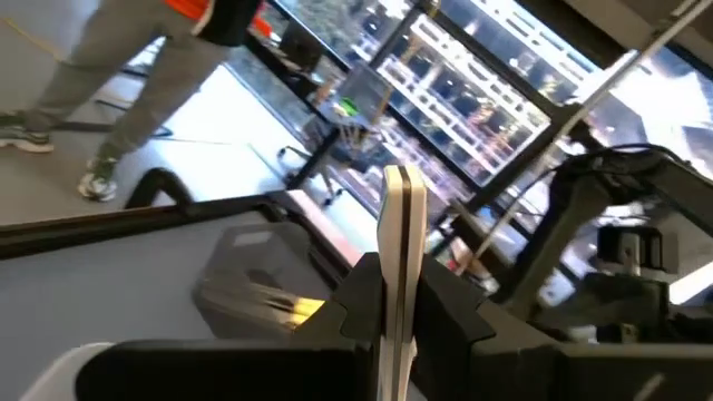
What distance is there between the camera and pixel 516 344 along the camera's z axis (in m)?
0.06

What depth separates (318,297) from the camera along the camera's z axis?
491 mm

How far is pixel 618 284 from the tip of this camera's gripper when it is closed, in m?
0.25

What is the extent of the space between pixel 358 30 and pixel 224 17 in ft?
7.05

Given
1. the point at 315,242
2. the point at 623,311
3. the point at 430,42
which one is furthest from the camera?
the point at 430,42

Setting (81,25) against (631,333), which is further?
(81,25)

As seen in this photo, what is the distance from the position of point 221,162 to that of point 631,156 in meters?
2.37

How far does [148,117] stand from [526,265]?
1596 mm

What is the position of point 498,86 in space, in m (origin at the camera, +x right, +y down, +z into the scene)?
(1.182, -1.004, 3.051)

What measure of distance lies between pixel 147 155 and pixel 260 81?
5.887 ft

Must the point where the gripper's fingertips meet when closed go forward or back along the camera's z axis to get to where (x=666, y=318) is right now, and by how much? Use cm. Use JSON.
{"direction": "forward", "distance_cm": 15.0}

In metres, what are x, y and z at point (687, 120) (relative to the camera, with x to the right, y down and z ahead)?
(2.352, -0.599, 2.556)

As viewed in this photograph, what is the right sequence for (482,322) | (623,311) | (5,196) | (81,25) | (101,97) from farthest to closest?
(81,25) > (101,97) > (5,196) > (623,311) > (482,322)

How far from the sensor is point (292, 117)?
3.40m

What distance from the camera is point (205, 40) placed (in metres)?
1.36

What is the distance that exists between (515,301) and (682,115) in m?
3.07

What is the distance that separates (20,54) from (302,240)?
2343 millimetres

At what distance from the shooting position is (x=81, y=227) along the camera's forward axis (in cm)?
33.3

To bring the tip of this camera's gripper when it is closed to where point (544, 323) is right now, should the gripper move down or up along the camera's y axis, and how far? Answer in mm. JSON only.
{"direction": "down", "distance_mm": 68}

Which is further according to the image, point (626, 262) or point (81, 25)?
point (81, 25)

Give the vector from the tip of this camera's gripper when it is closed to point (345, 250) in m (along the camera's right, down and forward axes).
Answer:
(-0.034, 0.062, 0.534)

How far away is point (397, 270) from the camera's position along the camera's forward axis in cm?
8.6

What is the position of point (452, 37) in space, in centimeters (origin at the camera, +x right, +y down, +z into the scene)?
(80.0, -143.2, 307.2)

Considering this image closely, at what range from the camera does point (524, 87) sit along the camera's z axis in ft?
9.79

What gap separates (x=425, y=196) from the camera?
83mm

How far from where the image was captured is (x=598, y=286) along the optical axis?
0.913 feet

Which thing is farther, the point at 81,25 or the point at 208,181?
the point at 81,25
